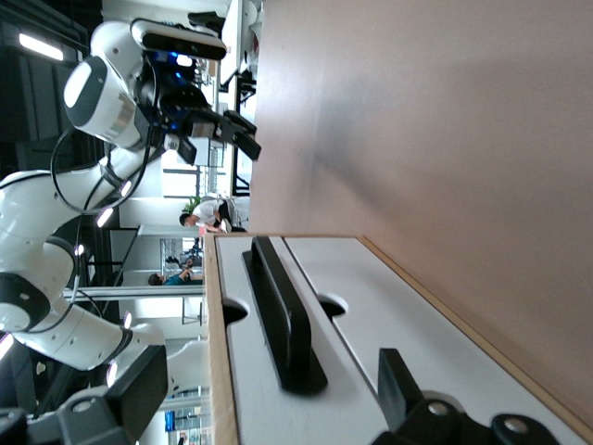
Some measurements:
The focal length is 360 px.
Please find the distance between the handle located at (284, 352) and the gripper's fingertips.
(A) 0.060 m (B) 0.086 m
A

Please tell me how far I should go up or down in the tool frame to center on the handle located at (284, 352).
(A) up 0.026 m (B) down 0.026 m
B

